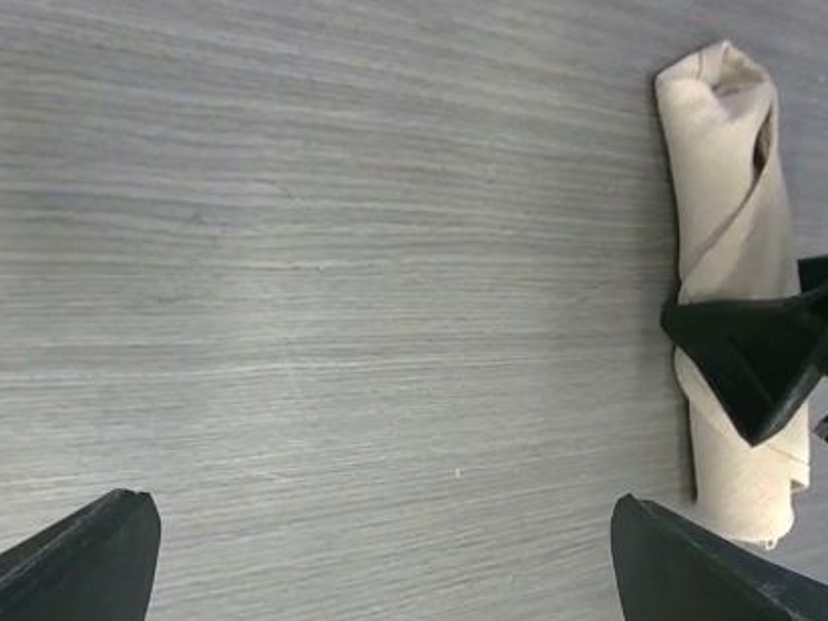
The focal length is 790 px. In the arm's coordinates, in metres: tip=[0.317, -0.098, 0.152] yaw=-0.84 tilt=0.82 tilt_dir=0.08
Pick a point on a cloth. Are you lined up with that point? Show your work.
Cloth: at (718, 113)
Where the gripper would land if it went straight down: (161, 375)
Offset right in the picture ~ 0.243 m
Offset up in the picture ~ 0.093 m
Picture right, in the arm's axes = (cos(yaw), sin(yaw)) = (cos(-0.84), sin(-0.84)) = (0.667, -0.745)
Picture up, in the arm's axes = (-sin(yaw), cos(yaw)) = (0.745, 0.667)
Move = offset right * picture right + offset up * picture up = 0.243 * (0.667, -0.745) + 0.093 * (0.745, 0.667) = (0.231, -0.119) m
New position = tip + move = (0.317, -0.098) + (0.231, -0.119) = (0.548, -0.217) m
Length of the move = sqrt(0.231**2 + (-0.119)**2) = 0.260 m
Lined up (within 0.02 m)? 0.260 >= 0.02, so no
